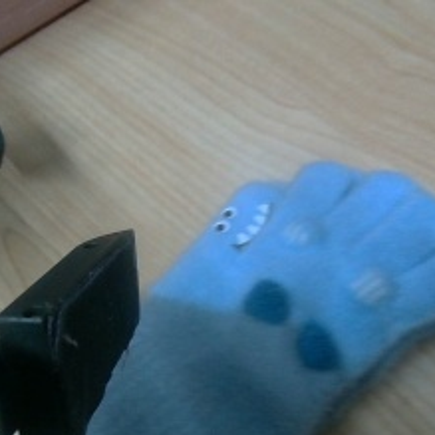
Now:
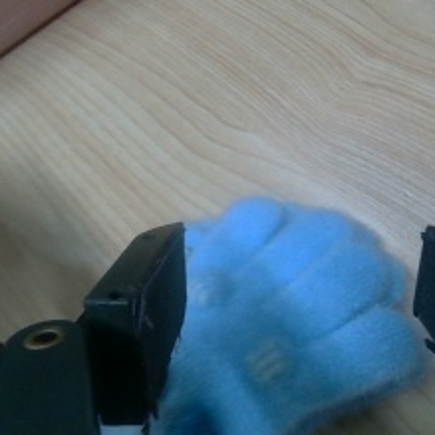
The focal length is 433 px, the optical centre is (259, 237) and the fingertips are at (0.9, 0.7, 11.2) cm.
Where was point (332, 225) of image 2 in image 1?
[401, 184]
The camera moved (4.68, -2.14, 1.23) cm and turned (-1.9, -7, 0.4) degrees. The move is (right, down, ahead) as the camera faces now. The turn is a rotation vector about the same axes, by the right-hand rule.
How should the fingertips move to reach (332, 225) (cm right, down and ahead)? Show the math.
Same point in image 1: (401, 184)
Lens distortion: small
Without the rotation = (401, 184) rotated by (1.9, 7, -0.4) degrees = (463, 165)
Parallax in x = 463 - 332 = 131 px
Pixels from centre = 463 - 259 = 204 px
Depth = (focal length * move right - pixels from centre * move ahead) / parallax = (433 * 4.68 - 204 * 1.23) / 131 = (2026.44 - 250.92) / 131 = 1775.52 / 131 = 13.6 cm
Right of the camera = (x - centre x) * depth / focal length = (332 - 259) * 13.6 / 433 = 2.3 cm
Down from the camera = (y - centre y) * depth / focal length = (225 - 237) * 13.6 / 433 = -0.4 cm
Offset = (right, down, depth) - fingertips = (2.3, -0.4, 13.6) - (0.9, 0.7, 11.2) = (1.4, -1.1, 2.4) cm
If I closed now, would that point be between the fingertips? no
